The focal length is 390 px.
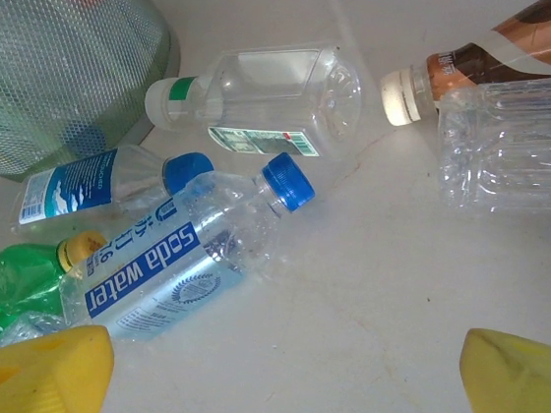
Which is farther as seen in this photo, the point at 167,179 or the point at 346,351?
the point at 167,179

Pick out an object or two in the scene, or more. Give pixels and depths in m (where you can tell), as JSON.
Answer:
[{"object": "brown-labelled bottle", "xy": [499, 47], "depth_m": 0.192}, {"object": "soda water bottle", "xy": [180, 259]}, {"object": "green bottle", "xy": [3, 288], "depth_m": 0.251}, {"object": "clear white-capped bottle", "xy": [264, 95]}]

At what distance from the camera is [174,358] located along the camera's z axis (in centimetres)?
24.7

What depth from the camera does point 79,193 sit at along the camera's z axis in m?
0.259

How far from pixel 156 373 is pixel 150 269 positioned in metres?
0.083

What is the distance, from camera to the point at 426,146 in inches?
9.27

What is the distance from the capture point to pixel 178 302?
218 mm

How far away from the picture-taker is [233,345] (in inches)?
9.24

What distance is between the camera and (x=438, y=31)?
0.865ft

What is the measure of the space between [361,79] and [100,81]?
185 mm

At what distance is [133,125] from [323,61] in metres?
0.174

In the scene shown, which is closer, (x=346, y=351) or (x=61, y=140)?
(x=346, y=351)

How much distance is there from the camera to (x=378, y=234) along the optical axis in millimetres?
226

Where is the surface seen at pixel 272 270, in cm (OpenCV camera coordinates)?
(-0.2, 4.1, 24.4)

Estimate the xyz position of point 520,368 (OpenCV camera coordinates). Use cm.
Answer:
(4.6, 3.1, 7.2)

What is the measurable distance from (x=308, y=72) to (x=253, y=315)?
14.6cm

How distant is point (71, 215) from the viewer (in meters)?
0.265

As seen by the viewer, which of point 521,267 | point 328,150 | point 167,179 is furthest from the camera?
point 167,179
